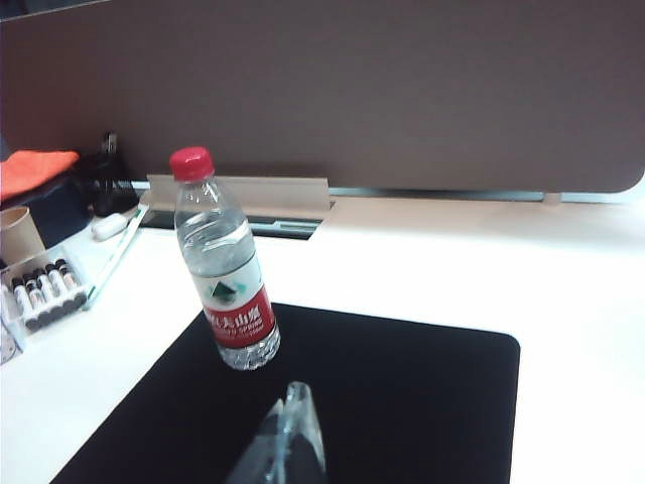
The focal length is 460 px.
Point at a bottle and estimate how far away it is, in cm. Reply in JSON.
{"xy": [223, 268], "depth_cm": 39.8}
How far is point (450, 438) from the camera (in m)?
0.369
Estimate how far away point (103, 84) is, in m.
0.808
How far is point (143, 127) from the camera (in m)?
0.834
